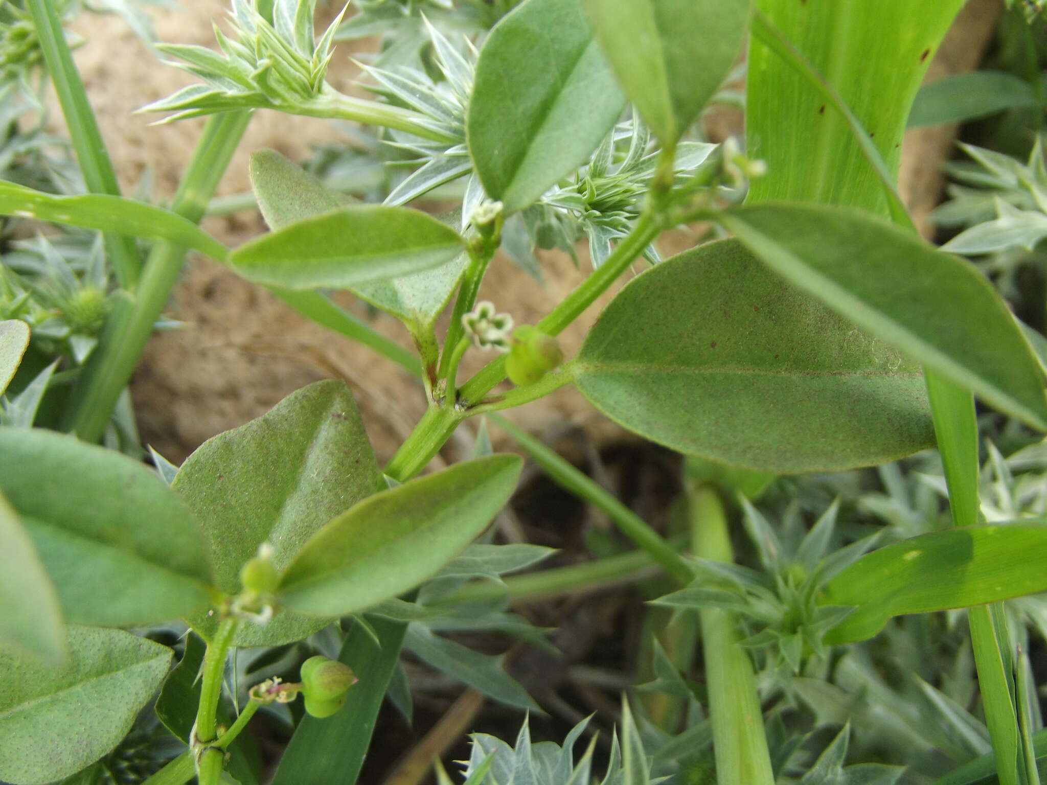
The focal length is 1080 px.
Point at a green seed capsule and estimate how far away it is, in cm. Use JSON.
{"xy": [324, 685], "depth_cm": 7.0}
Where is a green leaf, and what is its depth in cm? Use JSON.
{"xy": [749, 369], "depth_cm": 7.3}
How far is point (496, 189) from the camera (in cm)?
7.0
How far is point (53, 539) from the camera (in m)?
0.060
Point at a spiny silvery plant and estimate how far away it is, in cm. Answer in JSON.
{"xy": [778, 584], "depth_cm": 9.9}
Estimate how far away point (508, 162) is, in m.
0.070
